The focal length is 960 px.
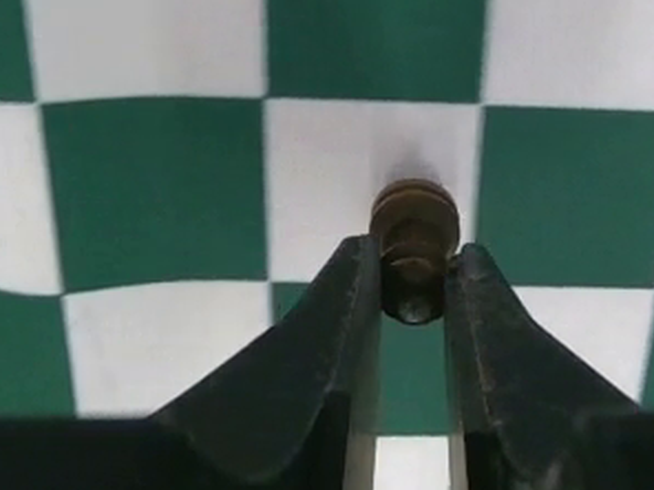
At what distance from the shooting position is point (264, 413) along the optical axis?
0.080 m

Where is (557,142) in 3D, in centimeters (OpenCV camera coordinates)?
(4.1, -1.8, 16.5)

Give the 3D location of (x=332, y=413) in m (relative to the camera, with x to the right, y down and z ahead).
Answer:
(0.001, 0.014, 0.082)

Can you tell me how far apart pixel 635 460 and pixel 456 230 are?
0.413ft

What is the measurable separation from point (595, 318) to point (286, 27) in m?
0.082

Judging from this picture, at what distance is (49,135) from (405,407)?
8.6cm

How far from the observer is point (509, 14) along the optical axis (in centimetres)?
15.3

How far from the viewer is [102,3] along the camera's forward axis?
0.155 metres

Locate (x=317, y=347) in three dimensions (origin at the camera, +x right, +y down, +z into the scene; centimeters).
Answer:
(-0.1, 1.0, 9.8)

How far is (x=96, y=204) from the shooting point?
17.4 cm

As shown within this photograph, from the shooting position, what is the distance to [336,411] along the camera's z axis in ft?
0.273

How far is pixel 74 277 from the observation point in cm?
18.2

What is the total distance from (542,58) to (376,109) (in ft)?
0.097

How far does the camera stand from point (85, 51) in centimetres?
15.9

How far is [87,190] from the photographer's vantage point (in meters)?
0.172

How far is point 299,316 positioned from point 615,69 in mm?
81

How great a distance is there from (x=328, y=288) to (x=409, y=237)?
1.63 inches

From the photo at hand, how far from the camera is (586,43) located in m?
0.155
